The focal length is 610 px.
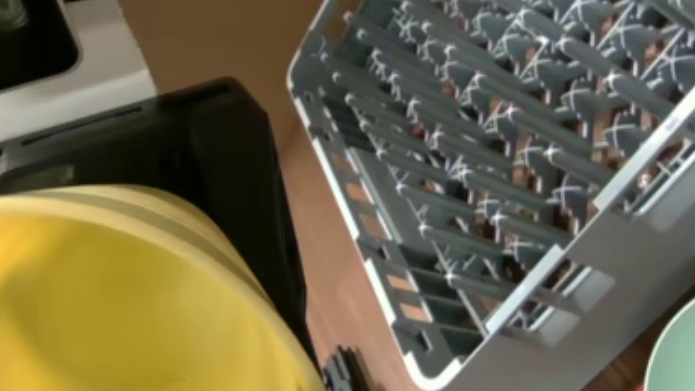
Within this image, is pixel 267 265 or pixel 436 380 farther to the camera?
pixel 436 380

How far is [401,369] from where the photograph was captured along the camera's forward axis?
558 millimetres

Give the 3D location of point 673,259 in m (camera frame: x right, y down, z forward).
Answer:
(0.184, 0.036, 0.345)

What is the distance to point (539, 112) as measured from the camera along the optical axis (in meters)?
0.469

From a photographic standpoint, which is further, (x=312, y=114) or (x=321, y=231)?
(x=321, y=231)

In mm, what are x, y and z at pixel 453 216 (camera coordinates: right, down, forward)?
(88, 18, 505)

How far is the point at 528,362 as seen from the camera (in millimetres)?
375

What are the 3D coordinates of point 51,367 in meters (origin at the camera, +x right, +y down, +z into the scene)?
(-0.062, 0.036, 0.123)

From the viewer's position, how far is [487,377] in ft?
1.233

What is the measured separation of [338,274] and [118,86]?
0.553 m

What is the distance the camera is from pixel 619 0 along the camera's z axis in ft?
1.505

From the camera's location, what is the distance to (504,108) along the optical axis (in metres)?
0.522

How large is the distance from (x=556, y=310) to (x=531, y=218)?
0.287 ft

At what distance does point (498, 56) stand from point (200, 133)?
1.424 ft

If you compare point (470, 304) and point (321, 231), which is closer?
point (470, 304)

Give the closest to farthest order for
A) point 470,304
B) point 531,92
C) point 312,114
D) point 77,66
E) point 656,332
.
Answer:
point 77,66 → point 656,332 → point 470,304 → point 531,92 → point 312,114

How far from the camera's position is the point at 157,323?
0.128 metres

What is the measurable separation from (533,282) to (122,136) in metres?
0.252

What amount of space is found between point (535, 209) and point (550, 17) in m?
0.177

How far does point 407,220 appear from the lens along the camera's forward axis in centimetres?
53.6

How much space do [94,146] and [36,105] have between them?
0.092ft

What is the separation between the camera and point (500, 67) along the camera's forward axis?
51.8 cm

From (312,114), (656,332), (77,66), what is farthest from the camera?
(312,114)
